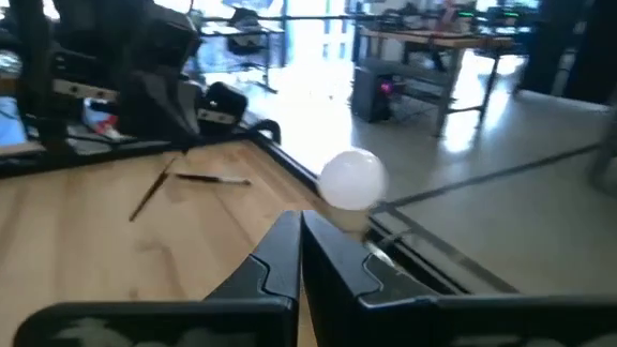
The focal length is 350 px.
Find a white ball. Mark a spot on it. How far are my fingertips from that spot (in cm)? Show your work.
Where the fingertips would meet: at (305, 228), depth ≈ 10.9 cm
White ball: at (351, 181), depth ≈ 29.6 cm
Ahead = object depth - fingertip depth = 29.6 - 10.9 = 18.7 cm
Right of the fingertips ≈ 5.7 cm
Down from the fingertips ≈ -0.8 cm
Straight-line distance = √(ahead² + right² + down²) = √(18.7² + 5.7² + (-0.8)²) = 19.6 cm
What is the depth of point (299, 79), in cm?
462.6
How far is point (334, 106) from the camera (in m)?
3.925
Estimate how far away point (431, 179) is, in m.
2.415
